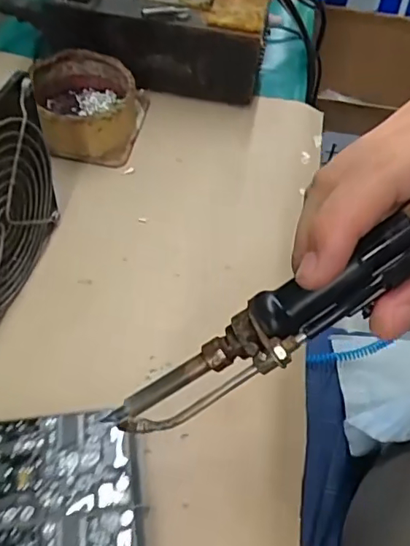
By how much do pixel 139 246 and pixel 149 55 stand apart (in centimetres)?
18.1

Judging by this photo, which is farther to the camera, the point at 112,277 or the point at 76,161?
the point at 76,161

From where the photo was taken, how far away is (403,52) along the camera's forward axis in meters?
1.43

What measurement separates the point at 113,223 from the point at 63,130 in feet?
0.27

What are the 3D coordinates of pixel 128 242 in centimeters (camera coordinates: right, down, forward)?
(-5.3, -2.1, 36.6)

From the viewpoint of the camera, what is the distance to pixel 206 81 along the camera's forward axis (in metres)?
0.44

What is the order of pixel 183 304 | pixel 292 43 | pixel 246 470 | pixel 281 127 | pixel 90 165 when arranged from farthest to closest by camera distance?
pixel 292 43, pixel 281 127, pixel 90 165, pixel 183 304, pixel 246 470

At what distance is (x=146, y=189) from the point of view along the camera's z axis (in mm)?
394

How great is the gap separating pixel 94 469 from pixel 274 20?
1.398 feet

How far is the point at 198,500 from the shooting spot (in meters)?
0.27

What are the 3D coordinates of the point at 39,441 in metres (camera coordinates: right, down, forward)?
(-0.078, 0.080, 0.253)

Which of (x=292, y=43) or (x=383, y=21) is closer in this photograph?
(x=292, y=43)

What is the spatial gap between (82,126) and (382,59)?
1.32 metres

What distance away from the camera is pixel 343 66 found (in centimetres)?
149.2

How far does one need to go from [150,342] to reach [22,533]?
12.2 centimetres

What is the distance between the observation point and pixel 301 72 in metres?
0.52

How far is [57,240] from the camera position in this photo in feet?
1.17

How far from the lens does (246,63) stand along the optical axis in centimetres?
42.6

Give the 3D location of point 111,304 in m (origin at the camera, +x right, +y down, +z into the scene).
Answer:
(-0.059, 0.020, 0.334)

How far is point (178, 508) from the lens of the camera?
0.879 feet

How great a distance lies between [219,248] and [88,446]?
6.42 inches

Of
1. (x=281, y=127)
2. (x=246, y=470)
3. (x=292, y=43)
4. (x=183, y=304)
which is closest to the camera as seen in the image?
(x=246, y=470)

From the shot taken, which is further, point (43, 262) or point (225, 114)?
point (225, 114)
